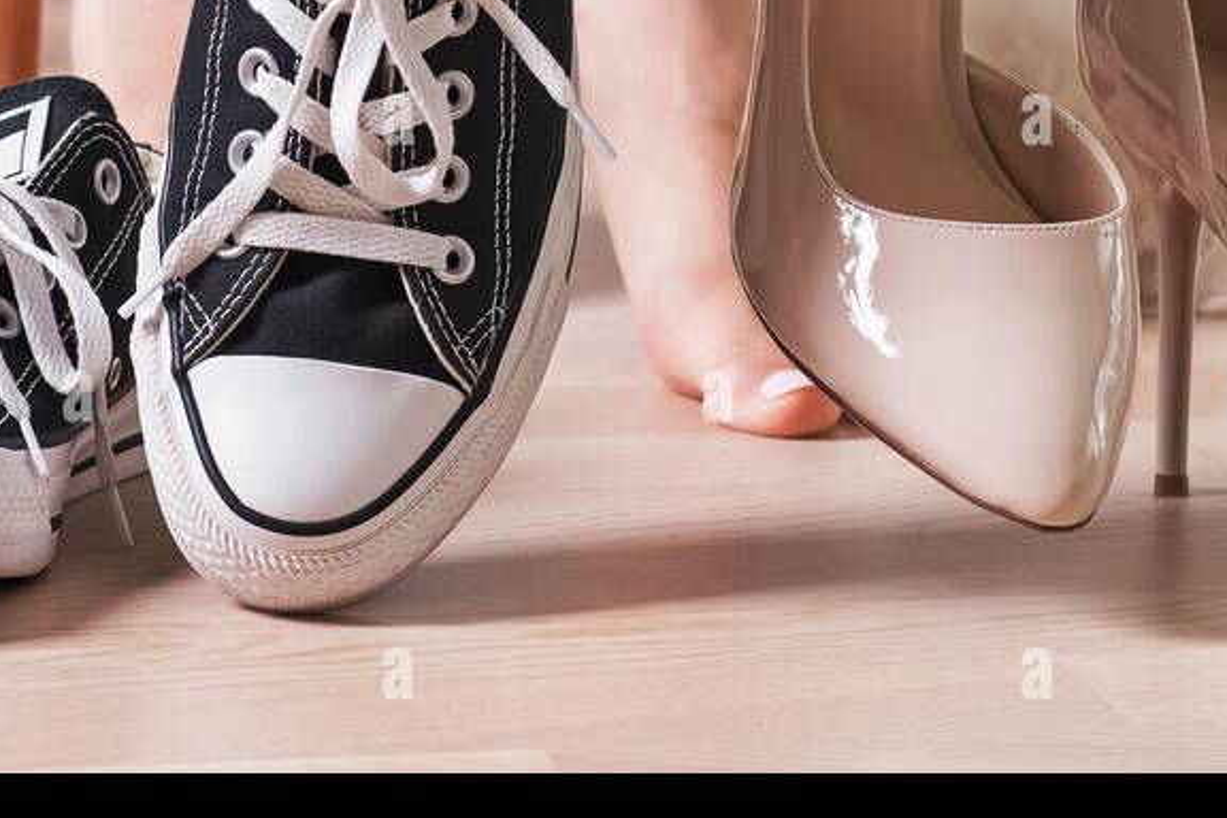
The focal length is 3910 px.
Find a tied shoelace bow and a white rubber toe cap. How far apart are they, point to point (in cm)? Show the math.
Tied shoelace bow: at (358, 67), depth ≈ 87.4 cm
White rubber toe cap: at (314, 431), depth ≈ 85.1 cm
Offset in the image plane ≈ 7.9 cm
Depth offset = 87.4 − 85.1 = 2.3 cm
Distance = √(offset in the image plane² + depth offset²) = √(7.9² + 2.3²) = 8.2 cm
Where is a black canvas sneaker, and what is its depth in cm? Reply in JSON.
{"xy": [375, 71], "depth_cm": 88.5}
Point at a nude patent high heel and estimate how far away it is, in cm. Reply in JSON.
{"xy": [874, 58], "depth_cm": 99.1}
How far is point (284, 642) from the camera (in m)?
0.851
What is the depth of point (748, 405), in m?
1.006
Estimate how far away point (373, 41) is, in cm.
87.6
